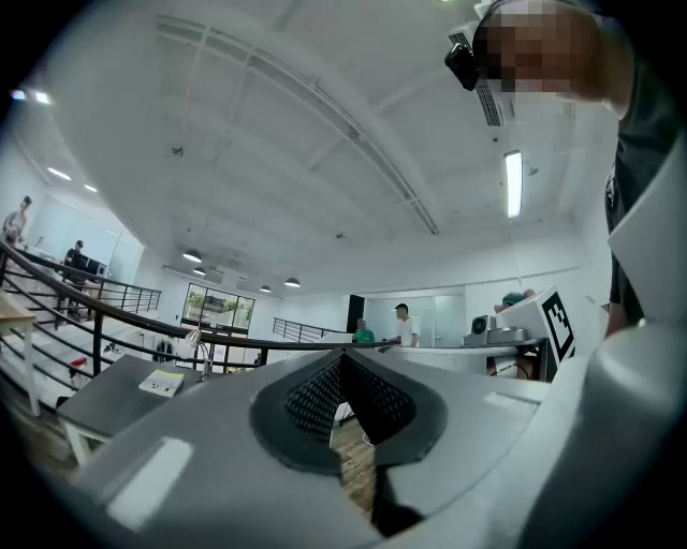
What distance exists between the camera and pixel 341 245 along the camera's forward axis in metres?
4.801

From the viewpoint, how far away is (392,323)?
5149 mm

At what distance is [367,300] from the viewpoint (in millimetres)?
5984

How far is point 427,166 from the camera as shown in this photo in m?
1.974

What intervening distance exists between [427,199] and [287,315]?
6935mm

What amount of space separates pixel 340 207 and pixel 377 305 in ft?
12.431

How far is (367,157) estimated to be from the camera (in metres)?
1.856

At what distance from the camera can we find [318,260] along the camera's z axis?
5.868 m

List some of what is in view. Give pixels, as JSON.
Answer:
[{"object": "lamp", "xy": [193, 338]}]

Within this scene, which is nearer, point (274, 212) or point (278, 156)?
point (278, 156)

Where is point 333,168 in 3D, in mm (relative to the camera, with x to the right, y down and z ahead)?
(-157, -1656, 2378)

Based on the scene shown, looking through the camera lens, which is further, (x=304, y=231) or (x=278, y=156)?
(x=304, y=231)

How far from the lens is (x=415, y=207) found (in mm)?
2687

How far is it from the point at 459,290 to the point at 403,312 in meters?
2.575

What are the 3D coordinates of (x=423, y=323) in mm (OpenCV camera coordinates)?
(2448, 1606, 4524)

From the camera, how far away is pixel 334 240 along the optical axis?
4.584m

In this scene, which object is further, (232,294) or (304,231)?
(232,294)

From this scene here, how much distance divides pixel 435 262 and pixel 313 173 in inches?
116.19
